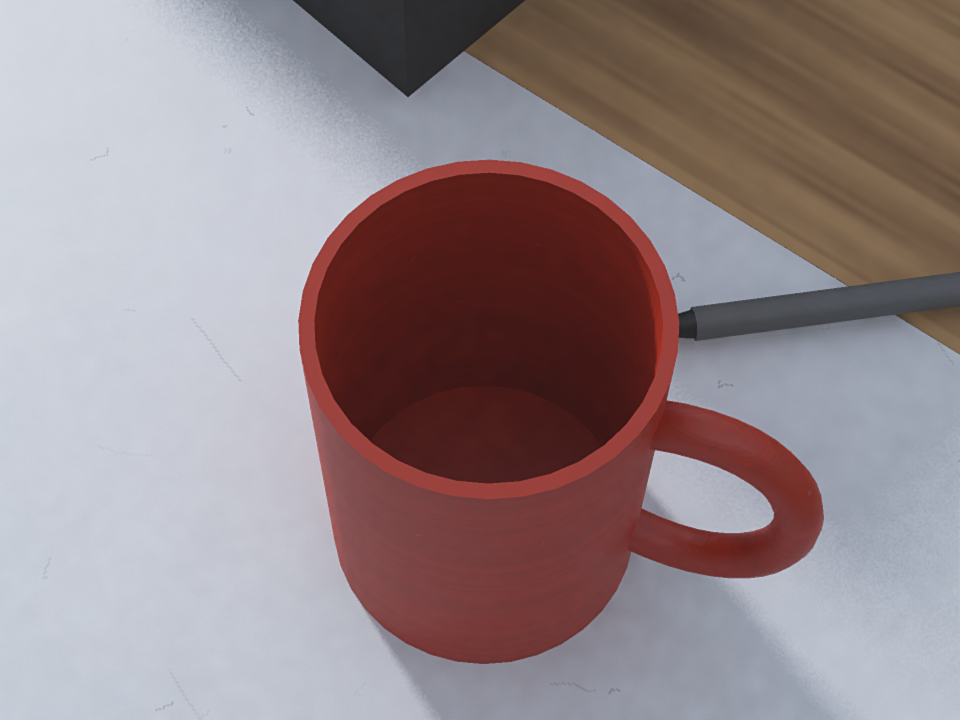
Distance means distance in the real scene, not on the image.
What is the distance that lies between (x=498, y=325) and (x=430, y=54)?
0.319 ft

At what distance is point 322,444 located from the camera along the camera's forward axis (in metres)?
0.359

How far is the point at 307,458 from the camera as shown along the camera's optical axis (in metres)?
0.442

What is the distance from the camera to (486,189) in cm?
36.5

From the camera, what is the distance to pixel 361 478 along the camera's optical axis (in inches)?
13.57

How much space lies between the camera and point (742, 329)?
0.452 meters

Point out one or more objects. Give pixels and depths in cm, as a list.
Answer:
- mug [512, 384]: 44.4 cm

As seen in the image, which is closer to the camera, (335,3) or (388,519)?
(388,519)

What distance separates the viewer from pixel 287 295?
46.2 centimetres

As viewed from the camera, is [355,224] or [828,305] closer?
[355,224]

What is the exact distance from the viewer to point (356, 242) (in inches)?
14.12

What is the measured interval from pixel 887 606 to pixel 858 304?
75 millimetres

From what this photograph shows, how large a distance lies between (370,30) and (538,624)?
16.7 cm

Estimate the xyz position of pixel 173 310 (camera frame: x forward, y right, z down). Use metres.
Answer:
(0.460, -0.076, -0.012)

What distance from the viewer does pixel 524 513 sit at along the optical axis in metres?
0.338

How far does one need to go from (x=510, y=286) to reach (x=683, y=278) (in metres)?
0.078

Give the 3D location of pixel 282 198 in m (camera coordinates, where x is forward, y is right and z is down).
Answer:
(0.474, -0.051, -0.041)

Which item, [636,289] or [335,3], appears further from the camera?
[335,3]
